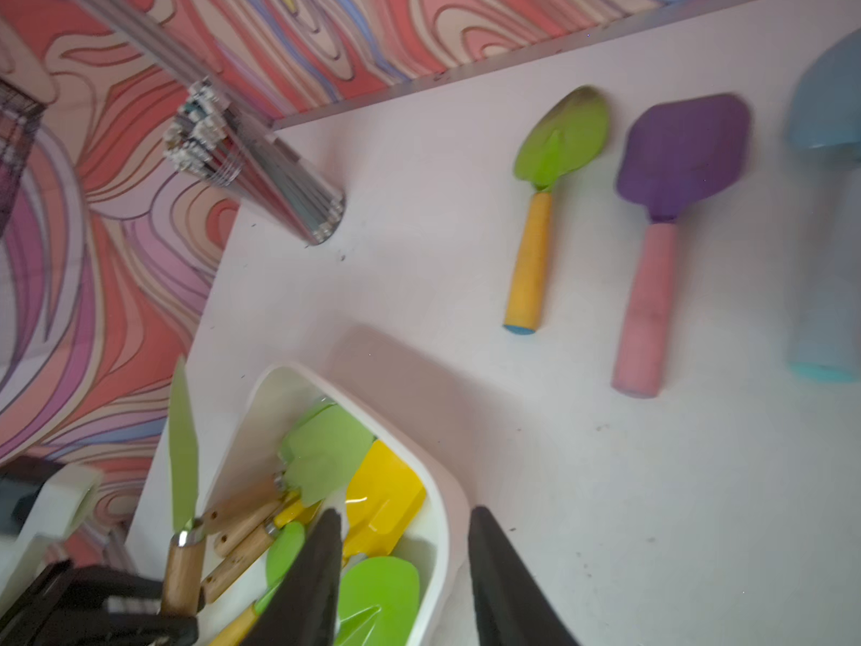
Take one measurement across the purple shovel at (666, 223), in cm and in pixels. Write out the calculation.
Real span ~ 20.2 cm
Edges: (624, 392), (698, 98)
Span in pixels = sqrt((698 - 624)**2 + (392 - 98)**2) = 303 px
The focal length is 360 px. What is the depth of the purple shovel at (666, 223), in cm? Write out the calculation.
Distance = focal length * real span / span in pixels = 360 * 20.2 / 303 = 24.0 cm
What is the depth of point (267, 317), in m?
0.510
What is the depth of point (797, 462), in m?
0.189
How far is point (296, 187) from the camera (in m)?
0.416
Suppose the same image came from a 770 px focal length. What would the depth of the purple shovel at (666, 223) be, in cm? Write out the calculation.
Distance = focal length * real span / span in pixels = 770 * 20.2 / 303 = 51.3 cm
